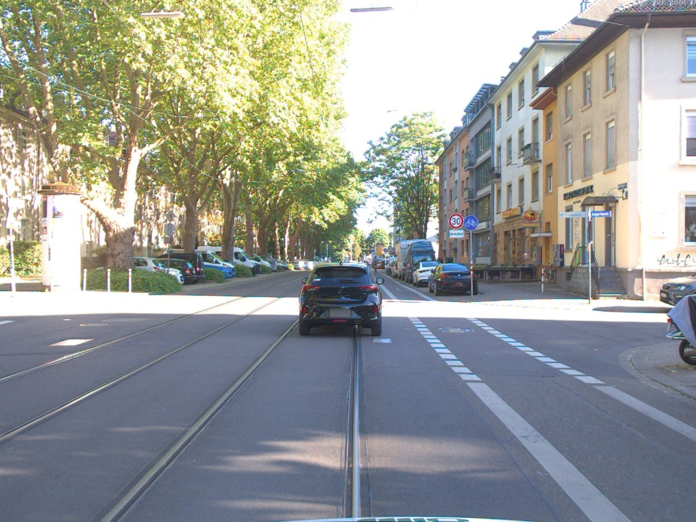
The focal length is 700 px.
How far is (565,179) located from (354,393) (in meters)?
27.7

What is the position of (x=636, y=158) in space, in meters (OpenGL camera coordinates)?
(10.67, 3.63, -25.60)

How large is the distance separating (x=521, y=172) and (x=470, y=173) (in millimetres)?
19686

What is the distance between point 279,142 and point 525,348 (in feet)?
94.9

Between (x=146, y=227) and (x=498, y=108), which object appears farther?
(x=146, y=227)

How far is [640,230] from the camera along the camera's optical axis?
84.0 ft

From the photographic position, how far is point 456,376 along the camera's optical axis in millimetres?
9408

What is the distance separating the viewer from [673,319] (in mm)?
10438

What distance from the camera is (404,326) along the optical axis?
54.8 feet

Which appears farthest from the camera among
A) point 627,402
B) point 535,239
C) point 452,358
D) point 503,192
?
point 503,192

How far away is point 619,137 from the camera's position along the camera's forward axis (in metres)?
26.6

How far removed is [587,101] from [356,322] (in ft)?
69.8

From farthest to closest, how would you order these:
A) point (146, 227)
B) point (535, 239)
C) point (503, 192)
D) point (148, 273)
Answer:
point (146, 227) > point (503, 192) > point (535, 239) > point (148, 273)

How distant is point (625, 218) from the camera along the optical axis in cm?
2610

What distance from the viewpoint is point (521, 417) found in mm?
6940

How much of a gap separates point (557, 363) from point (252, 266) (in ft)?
169

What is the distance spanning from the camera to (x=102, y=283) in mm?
30980

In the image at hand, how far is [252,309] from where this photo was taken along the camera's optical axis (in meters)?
22.1

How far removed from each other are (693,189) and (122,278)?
23.4m

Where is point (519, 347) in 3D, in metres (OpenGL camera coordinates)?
(3.19, -1.53, -12.97)

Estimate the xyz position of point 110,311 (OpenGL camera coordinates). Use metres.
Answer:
(-6.85, -1.39, -20.56)

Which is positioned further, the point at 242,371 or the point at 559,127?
the point at 559,127

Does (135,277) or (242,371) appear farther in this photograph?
(135,277)
